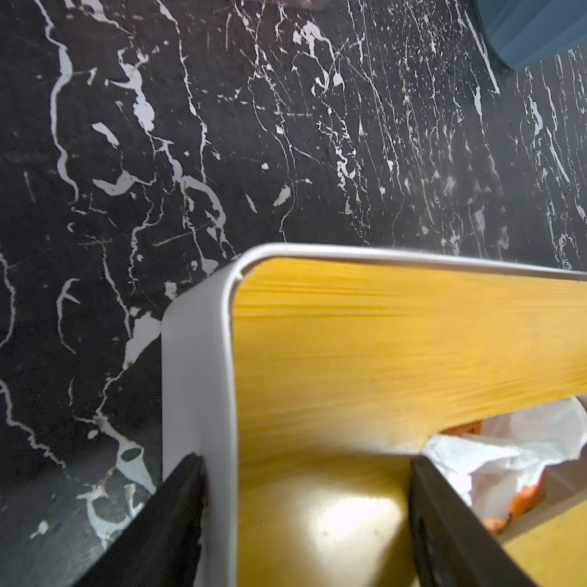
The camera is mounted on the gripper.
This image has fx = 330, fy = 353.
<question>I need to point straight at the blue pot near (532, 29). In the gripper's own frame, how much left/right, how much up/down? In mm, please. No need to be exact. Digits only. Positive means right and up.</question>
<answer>201, 149</answer>
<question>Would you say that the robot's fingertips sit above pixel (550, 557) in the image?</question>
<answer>yes</answer>
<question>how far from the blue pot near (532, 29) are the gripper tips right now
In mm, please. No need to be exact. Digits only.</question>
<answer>388</answer>
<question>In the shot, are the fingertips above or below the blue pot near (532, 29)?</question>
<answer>below</answer>
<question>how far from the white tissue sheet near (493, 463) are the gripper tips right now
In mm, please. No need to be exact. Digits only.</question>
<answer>61</answer>
